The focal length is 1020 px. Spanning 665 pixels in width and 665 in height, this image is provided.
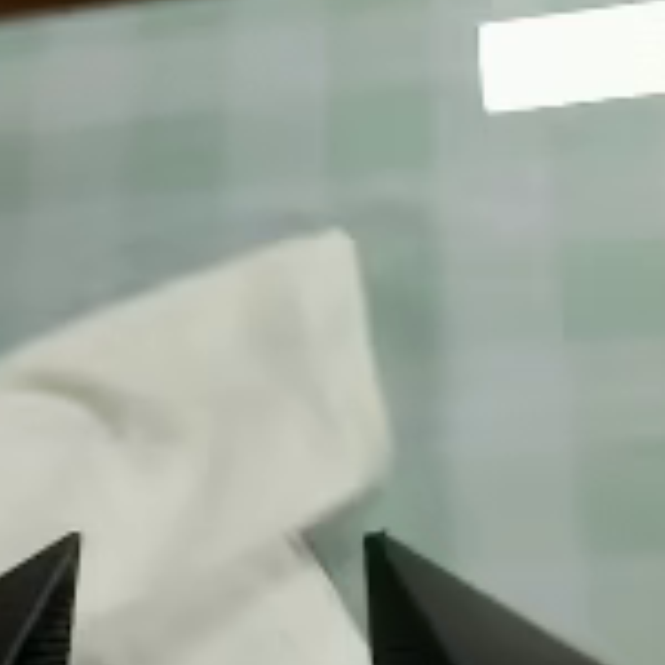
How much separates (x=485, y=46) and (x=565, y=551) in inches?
7.59

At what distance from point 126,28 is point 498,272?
18.3 cm

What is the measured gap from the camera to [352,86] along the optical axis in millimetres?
401

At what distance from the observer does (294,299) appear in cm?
36.6

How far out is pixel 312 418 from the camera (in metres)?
0.347

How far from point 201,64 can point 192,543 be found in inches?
7.62

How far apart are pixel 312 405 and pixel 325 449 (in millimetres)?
17

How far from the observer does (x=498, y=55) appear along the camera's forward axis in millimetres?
399

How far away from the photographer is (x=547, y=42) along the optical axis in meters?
0.400

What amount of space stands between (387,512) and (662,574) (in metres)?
0.084

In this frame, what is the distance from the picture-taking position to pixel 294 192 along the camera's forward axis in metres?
0.384

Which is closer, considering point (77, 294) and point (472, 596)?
point (472, 596)

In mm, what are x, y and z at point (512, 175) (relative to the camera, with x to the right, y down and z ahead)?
(64, -57, 382)

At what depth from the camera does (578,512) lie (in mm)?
330

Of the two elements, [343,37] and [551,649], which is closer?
[551,649]

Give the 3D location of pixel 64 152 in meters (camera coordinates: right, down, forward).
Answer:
(-0.106, -0.072, 0.397)

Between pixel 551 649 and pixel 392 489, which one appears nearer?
pixel 551 649

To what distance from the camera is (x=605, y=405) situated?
13.54 inches

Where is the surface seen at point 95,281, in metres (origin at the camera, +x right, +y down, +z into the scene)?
(-0.088, -0.019, 0.374)

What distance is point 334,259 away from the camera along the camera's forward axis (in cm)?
37.2

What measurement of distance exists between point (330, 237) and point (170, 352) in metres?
0.072
